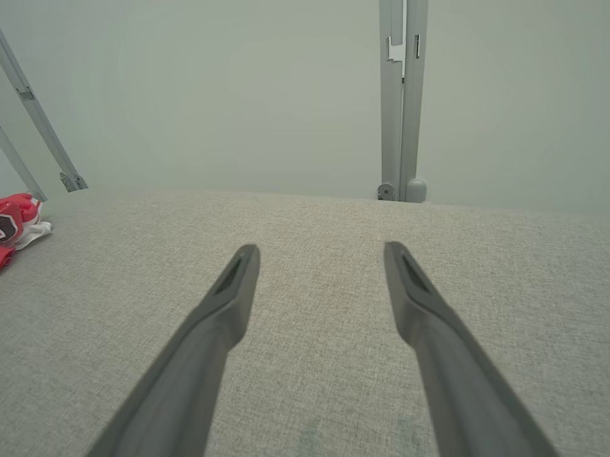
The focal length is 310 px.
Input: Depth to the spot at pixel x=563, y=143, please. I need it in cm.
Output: 50.4 centimeters
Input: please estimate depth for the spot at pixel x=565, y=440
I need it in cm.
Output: 13.9 centimeters
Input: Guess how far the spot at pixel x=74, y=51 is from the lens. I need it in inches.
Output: 29.2 inches
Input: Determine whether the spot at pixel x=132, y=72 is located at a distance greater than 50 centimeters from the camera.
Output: Yes
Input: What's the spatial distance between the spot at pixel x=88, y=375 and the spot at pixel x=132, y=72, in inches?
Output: 28.9 inches
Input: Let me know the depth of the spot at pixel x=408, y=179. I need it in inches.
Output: 25.1 inches
